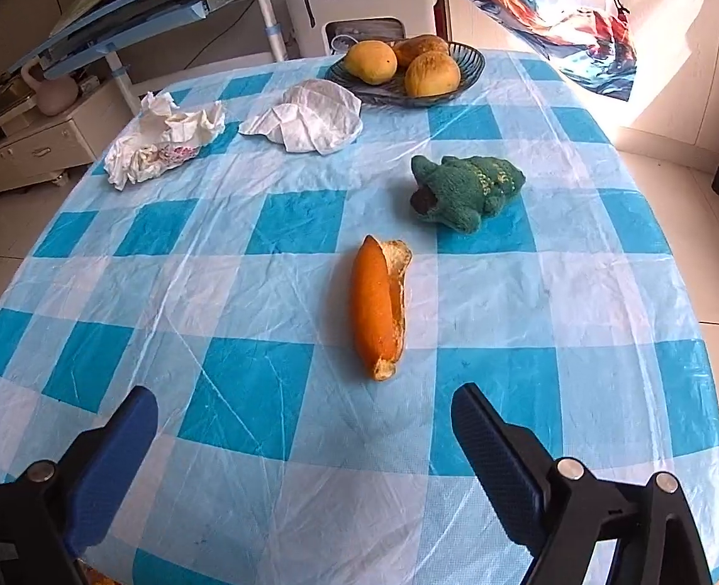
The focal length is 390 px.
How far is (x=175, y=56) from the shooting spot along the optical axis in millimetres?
1079

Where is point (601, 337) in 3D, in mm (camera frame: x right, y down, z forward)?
(113, 21, 154)

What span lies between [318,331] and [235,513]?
0.296 ft

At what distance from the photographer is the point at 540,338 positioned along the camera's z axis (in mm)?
160

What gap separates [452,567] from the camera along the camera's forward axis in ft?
0.358

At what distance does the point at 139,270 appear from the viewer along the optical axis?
0.724 ft

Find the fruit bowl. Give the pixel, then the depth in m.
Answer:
(470, 68), 0.295 m

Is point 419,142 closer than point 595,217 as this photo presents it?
No

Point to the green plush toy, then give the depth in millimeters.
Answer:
(466, 187), 191 millimeters

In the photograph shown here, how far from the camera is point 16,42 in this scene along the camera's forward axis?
0.953 metres

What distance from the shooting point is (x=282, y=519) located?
0.127m

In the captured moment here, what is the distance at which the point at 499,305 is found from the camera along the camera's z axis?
0.572ft

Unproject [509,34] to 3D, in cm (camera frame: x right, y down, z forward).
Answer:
(37.5, -58.7, 70.8)

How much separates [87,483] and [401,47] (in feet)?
1.315

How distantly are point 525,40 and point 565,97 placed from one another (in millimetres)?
566

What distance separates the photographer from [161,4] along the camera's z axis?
0.622 metres

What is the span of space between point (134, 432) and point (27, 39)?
200.6 centimetres

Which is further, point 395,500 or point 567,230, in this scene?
point 567,230

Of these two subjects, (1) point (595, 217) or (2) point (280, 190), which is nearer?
(1) point (595, 217)
